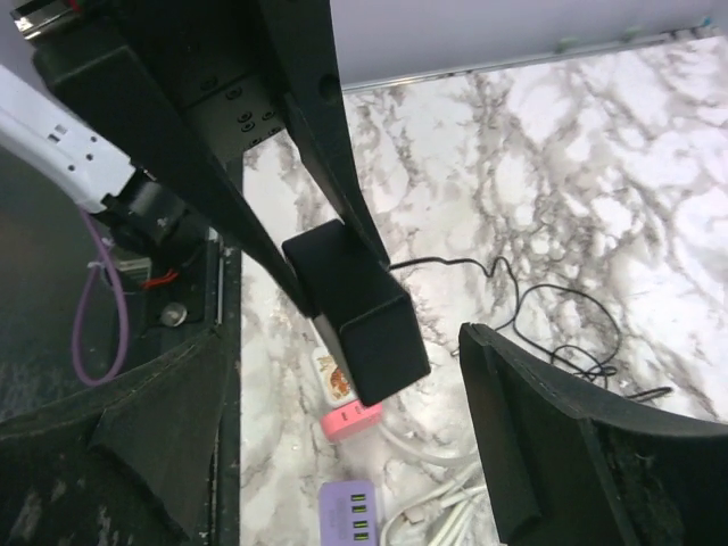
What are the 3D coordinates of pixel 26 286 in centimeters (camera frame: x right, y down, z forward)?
(-44.1, 1.3, 57.0)

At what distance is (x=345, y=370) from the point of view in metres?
0.166

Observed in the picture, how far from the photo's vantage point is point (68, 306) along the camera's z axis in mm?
551

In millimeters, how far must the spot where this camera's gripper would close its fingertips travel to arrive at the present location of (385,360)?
23

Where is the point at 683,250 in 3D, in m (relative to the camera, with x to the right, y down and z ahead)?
(0.361, -0.029, 0.504)

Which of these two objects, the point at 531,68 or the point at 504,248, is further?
the point at 531,68

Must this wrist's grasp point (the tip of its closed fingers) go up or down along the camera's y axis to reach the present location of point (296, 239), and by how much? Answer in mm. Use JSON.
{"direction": "up", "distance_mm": 36}

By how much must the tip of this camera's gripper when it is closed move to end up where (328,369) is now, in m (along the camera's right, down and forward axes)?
(-0.029, 0.063, 0.245)

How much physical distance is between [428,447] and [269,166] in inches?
16.38

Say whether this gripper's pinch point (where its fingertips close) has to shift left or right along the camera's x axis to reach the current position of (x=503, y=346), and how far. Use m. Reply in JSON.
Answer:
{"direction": "right", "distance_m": 0.041}

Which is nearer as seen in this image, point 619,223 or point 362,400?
point 362,400

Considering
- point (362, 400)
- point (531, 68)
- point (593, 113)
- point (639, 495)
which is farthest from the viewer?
point (531, 68)

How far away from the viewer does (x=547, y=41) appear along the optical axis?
68.6 cm

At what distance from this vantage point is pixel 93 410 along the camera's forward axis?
3.18 inches

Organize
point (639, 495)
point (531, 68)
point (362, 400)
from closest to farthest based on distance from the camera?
point (639, 495)
point (362, 400)
point (531, 68)

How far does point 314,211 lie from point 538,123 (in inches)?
12.81

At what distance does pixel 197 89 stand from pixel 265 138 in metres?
0.053

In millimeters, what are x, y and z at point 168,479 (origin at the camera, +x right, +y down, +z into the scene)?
(-44, 45, 99)

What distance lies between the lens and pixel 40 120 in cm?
37.4

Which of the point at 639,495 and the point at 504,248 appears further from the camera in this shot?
the point at 504,248

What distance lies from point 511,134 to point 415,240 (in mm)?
206

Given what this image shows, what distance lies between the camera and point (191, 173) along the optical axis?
0.453 feet

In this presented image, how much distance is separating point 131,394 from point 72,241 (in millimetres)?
617

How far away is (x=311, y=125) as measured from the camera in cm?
14.7

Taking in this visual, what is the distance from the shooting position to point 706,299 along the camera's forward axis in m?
0.478

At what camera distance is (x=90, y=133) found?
1.324ft

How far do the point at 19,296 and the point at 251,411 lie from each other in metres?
0.353
